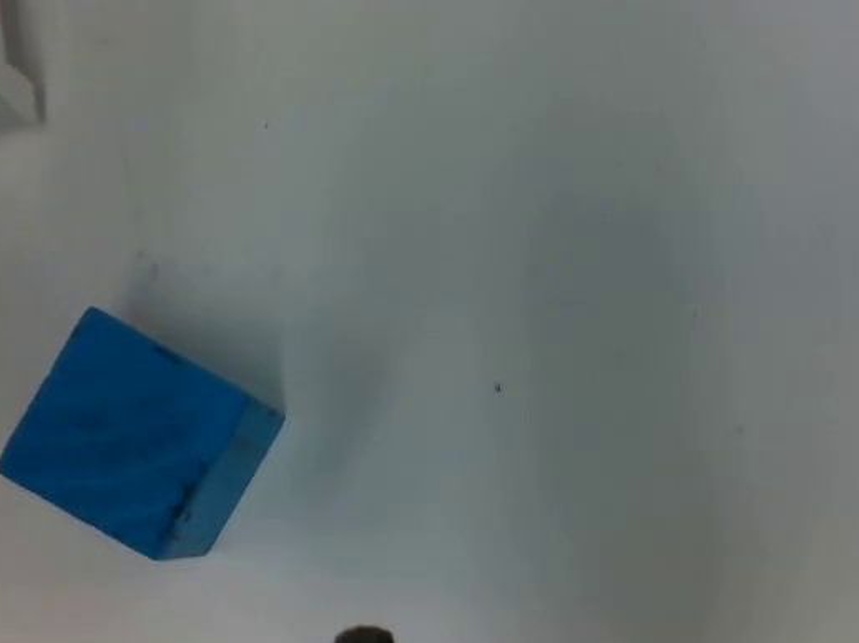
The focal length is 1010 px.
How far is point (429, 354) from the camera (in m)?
0.311
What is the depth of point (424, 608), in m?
0.303
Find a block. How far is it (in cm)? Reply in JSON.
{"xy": [135, 439], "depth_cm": 26.1}
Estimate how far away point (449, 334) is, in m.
0.312
